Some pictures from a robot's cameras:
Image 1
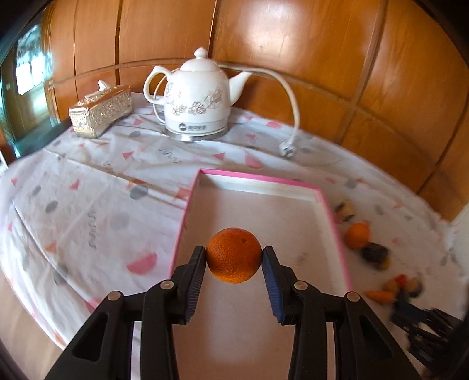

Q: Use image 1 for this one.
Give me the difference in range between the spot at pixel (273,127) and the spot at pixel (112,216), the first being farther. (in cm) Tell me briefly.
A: Roughly 20.2 centimetres farther from the camera.
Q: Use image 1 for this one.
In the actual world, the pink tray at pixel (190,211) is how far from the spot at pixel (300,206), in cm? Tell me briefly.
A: 16.5 centimetres or so.
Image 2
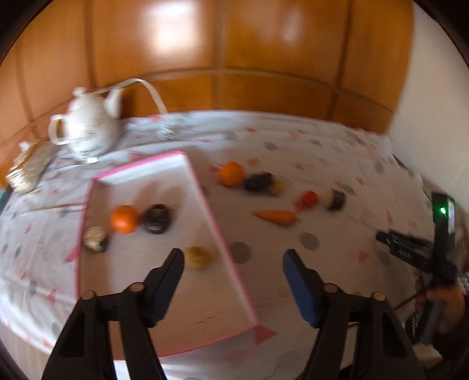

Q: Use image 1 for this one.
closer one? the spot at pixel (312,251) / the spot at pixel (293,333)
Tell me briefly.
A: the spot at pixel (293,333)
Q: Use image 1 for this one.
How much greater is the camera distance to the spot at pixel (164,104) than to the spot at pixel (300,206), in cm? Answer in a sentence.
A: The gap is 5.7 centimetres.
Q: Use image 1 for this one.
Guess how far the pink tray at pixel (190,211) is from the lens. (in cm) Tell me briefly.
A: Close to 21.0 centimetres.
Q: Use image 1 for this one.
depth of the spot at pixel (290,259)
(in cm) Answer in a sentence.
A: Its depth is about 20.4 centimetres.
